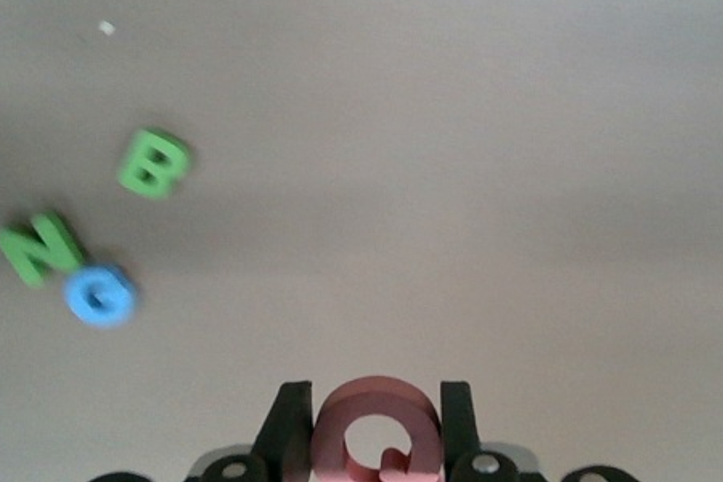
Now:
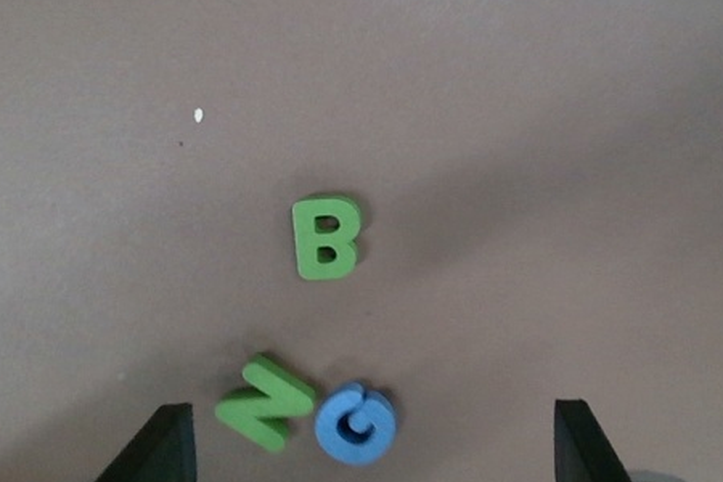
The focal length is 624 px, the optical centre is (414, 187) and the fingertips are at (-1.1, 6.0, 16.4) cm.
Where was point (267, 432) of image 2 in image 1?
[28, 268]
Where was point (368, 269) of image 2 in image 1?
[171, 200]
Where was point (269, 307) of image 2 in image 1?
[80, 185]
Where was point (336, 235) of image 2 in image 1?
[159, 168]
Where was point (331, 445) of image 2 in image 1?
[73, 300]
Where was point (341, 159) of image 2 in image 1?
[195, 119]
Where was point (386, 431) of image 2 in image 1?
[120, 313]
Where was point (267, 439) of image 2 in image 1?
[26, 272]
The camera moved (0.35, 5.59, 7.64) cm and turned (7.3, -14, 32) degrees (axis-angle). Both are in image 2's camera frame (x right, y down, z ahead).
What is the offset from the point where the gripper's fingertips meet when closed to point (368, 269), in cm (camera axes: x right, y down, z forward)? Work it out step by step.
Match in image 1: (171, 200)
Lens distortion: small
Without the rotation = (171, 200) rotated by (-7.3, 14, -32) degrees = (387, 356)
Shift in y = 356 - 269 = 87 px
Pixels from centre = 356 - 187 = 169 px
Depth = (focal length * move down - pixels from centre * move ahead) / shift = (624 * 5.59 - 169 * 7.64) / 87 = (3488.16 - 1291.16) / 87 = 2197 / 87 = 25.3 cm
Right of the camera = (x - centre x) * depth / focal length = (368 - 414) * 25.3 / 624 = -1.9 cm
Down from the camera = (y - centre y) * depth / focal length = (269 - 187) * 25.3 / 624 = 3.3 cm
From the fingertips = (right, down, depth) - fingertips = (-1.9, 3.3, 25.3) - (-1.1, 6.0, 16.4) = (-0.8, -2.7, 8.9) cm
Would closing now pinch that exact spot? no
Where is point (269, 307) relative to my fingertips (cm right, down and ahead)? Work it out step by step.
Match in image 1: (80, 185)
Lens distortion: small
Without the rotation = (80, 185) rotated by (-7.3, 14, -32) degrees = (310, 385)
Shift in y = 385 - 307 = 78 px
Pixels from centre = 385 - 187 = 198 px
Depth = (focal length * move down - pixels from centre * move ahead) / shift = (624 * 5.59 - 198 * 7.64) / 78 = (3488.16 - 1512.72) / 78 = 1975.44 / 78 = 25.3 cm
Right of the camera = (x - centre x) * depth / focal length = (269 - 414) * 25.3 / 624 = -5.9 cm
Down from the camera = (y - centre y) * depth / focal length = (307 - 187) * 25.3 / 624 = 4.9 cm
From the fingertips = (right, down, depth) - fingertips = (-5.9, 4.9, 25.3) - (-1.1, 6.0, 16.4) = (-4.8, -1.1, 8.9) cm
Would closing now pinch that exact spot? no
